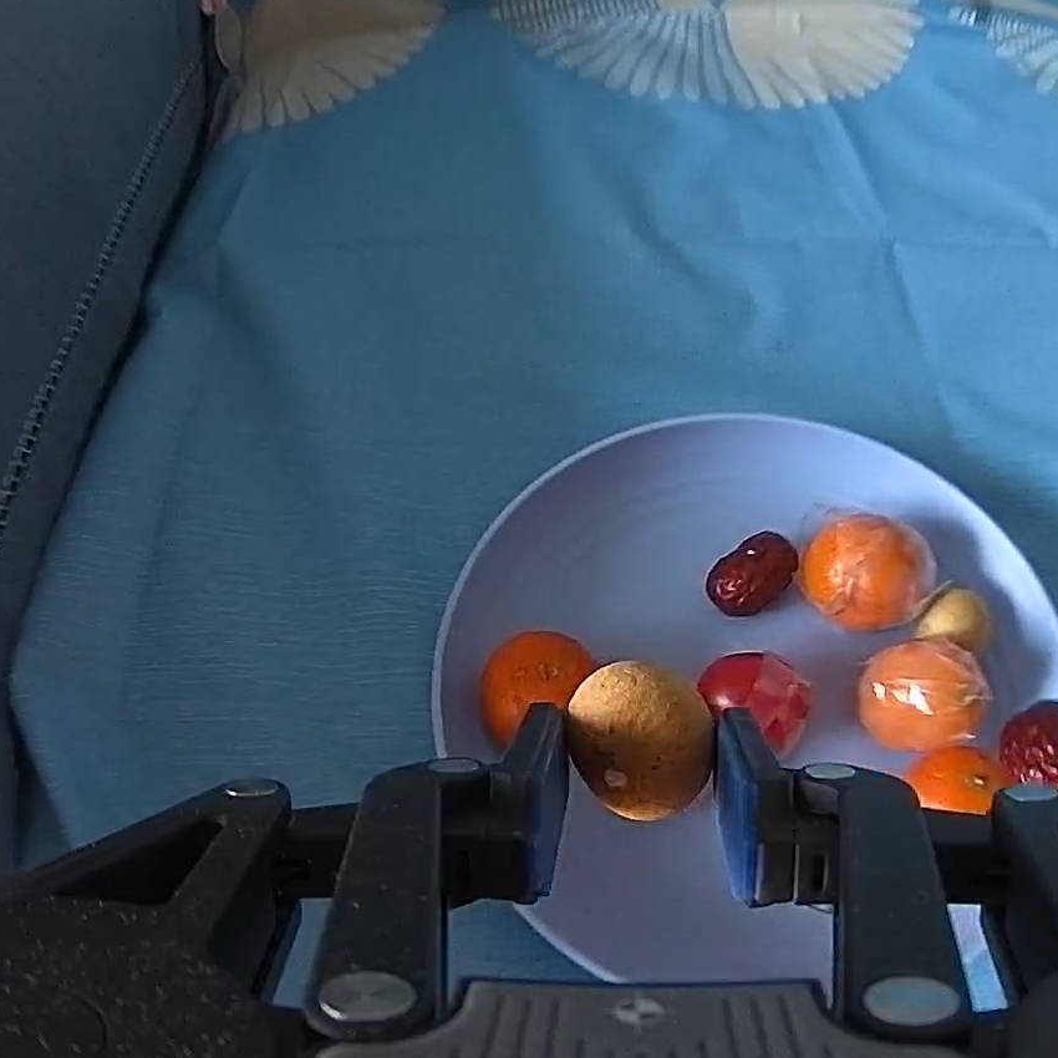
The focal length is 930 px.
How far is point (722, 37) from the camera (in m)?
0.498
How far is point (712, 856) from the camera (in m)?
0.251
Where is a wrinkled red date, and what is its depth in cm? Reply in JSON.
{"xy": [758, 568], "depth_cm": 29.0}
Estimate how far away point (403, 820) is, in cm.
8.9
